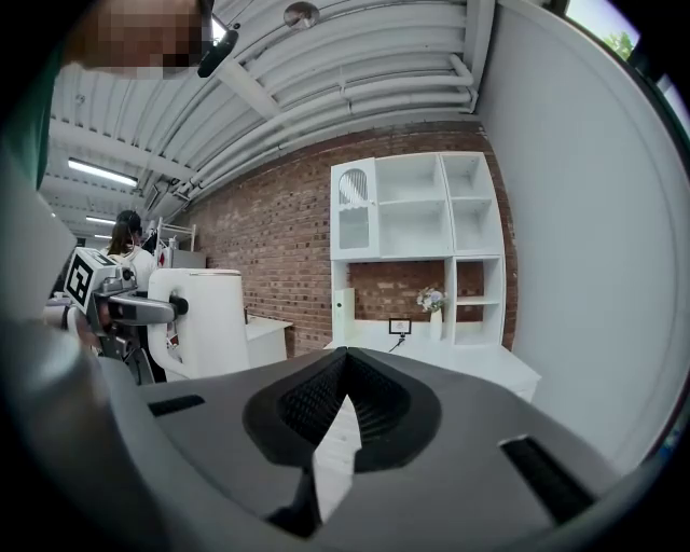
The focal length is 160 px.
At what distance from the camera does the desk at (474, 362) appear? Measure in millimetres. Its depth is about 585 mm.
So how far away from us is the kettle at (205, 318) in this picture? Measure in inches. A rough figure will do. It's about 9 in away.
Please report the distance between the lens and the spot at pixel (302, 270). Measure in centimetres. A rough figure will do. Maybe 145 cm.
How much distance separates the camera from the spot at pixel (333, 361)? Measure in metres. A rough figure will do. About 0.09 m from the camera.
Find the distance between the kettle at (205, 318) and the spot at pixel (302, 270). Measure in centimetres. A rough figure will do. My estimate is 125 cm.
